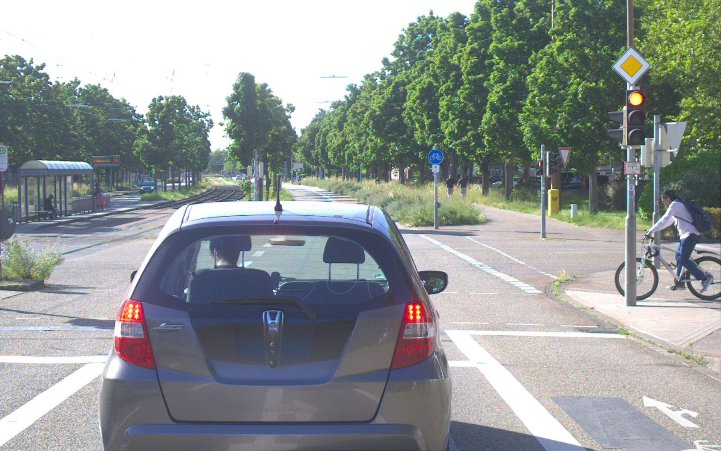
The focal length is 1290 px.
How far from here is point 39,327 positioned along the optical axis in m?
15.5

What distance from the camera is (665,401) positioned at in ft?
33.8

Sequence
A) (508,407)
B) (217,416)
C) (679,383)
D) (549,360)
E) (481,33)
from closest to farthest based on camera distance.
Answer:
(217,416), (508,407), (679,383), (549,360), (481,33)

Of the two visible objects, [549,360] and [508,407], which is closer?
[508,407]

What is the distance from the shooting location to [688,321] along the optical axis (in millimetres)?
16779

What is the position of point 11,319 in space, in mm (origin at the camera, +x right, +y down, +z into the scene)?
(-4457, 1261, 16567)

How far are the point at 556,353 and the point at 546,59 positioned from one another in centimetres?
4489

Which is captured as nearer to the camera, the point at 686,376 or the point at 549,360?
the point at 686,376

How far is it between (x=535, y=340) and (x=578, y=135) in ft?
134

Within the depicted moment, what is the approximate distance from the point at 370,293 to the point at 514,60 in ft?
196

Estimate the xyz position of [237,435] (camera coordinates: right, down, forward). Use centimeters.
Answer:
(-54, 95, 576)

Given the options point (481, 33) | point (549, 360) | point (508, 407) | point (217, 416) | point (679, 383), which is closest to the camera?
point (217, 416)

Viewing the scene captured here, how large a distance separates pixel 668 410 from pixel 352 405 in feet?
15.7

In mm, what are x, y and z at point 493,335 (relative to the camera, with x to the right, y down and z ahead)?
(1583, 1335, 15090)

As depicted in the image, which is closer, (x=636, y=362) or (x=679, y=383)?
(x=679, y=383)

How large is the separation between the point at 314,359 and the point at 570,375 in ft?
20.9

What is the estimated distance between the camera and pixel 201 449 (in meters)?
5.69

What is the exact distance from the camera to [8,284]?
21878 millimetres

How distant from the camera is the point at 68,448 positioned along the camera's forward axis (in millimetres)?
8079

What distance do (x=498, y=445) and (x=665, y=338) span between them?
746 cm

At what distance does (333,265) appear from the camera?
7.09 meters

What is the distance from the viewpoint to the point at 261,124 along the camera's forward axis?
5637 cm

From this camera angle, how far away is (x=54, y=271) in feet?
74.7
